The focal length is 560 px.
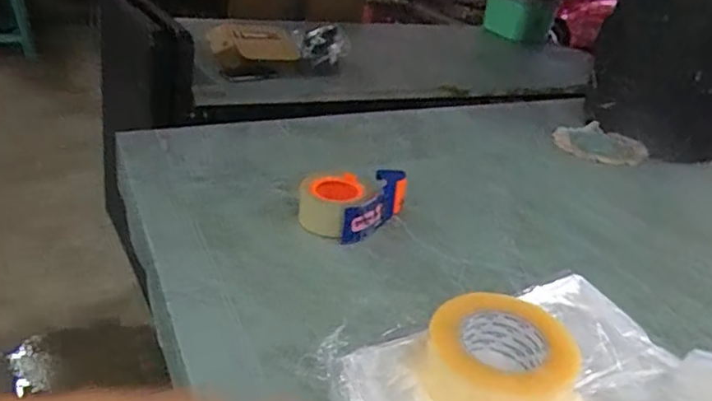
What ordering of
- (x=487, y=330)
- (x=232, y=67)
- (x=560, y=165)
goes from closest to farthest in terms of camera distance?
(x=487, y=330)
(x=560, y=165)
(x=232, y=67)

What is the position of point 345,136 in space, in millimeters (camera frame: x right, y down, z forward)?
(-22, -133, 1161)

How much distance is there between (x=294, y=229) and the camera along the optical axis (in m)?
0.777

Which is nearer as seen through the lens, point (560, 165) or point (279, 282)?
point (279, 282)

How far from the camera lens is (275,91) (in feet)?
6.423

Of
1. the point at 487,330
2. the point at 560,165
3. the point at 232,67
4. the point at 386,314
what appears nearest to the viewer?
the point at 487,330

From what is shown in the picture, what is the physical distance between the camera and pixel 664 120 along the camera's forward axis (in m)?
1.215

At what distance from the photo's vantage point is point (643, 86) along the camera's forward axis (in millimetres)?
1255

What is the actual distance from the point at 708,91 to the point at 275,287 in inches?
38.78

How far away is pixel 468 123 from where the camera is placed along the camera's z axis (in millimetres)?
1154

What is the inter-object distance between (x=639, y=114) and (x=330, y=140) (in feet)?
2.318

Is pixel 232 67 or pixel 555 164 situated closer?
pixel 555 164

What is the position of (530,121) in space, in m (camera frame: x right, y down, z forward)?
(0.412, -0.186, 1.318)

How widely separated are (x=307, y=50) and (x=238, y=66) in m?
0.259

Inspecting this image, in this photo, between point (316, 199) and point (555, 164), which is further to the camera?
point (555, 164)

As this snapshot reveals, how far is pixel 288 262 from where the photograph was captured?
71.7cm

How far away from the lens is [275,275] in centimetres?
70.1

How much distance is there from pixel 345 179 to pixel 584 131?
715 millimetres

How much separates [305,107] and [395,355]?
52.38 inches

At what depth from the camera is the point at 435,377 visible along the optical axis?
20.20 inches

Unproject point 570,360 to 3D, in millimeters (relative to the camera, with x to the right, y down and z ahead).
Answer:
(195, 145, 506)

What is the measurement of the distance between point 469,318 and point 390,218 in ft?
1.071

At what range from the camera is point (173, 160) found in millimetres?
1006
